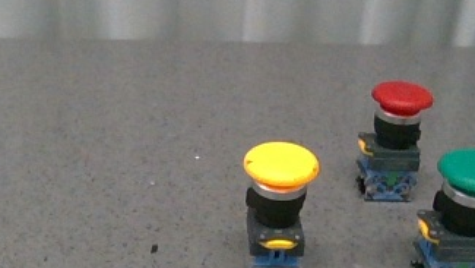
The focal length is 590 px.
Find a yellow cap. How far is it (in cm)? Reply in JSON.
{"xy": [276, 164], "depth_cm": 29.5}
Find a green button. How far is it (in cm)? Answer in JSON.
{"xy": [474, 172], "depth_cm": 29.5}
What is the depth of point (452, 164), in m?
0.301
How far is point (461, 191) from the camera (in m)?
0.295
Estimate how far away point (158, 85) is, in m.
0.587
